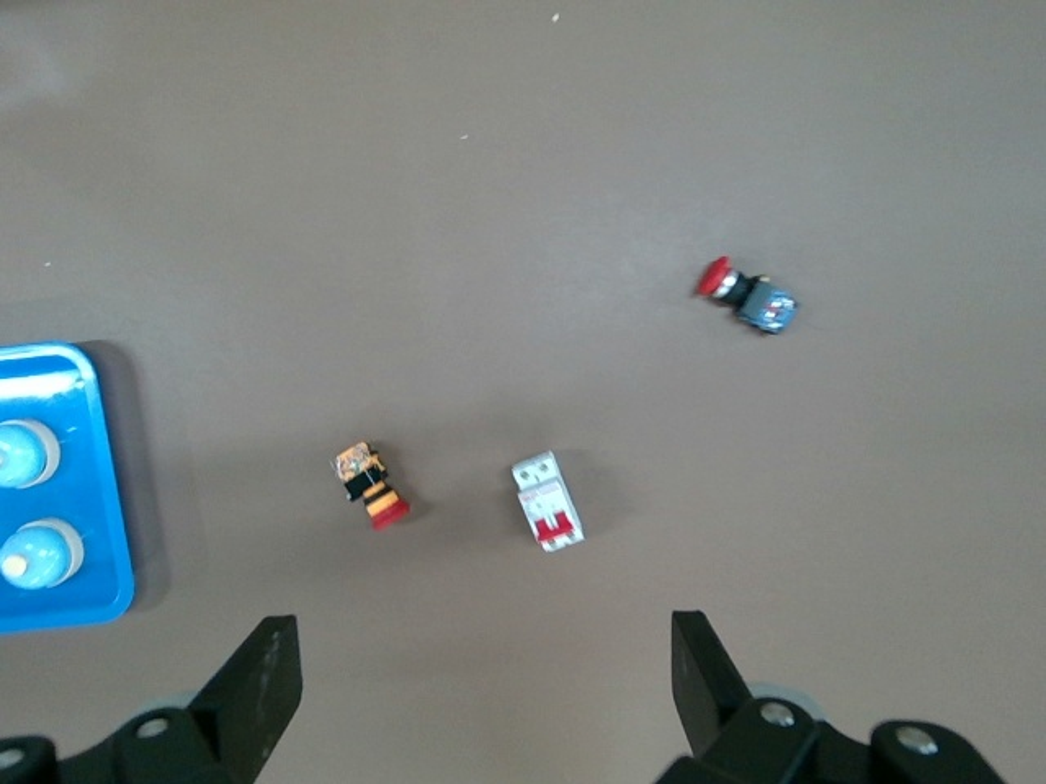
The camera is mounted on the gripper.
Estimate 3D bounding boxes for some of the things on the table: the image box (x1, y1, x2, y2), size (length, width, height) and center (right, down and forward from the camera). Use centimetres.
1. white toy car: [512, 451, 583, 552], [7.7, 4.0, 6.8], [2.2, 9.2, 54.9] cm
2. blue toy figure: [696, 256, 798, 333], [8.0, 3.7, 3.2], [19.1, -8.2, 54.1] cm

